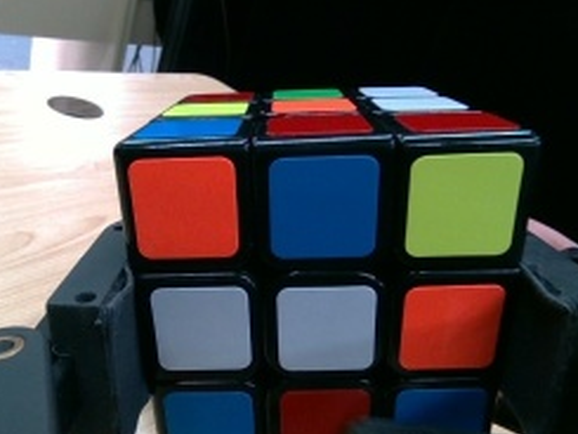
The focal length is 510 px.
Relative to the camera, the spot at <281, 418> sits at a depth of 0.1 metres.
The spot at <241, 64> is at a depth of 1.6 metres.
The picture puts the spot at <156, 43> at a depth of 1.9 metres.
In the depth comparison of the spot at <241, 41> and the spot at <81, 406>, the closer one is the spot at <81, 406>.
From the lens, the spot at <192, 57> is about 1.6 metres away.
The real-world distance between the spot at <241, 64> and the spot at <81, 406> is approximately 1.6 metres.
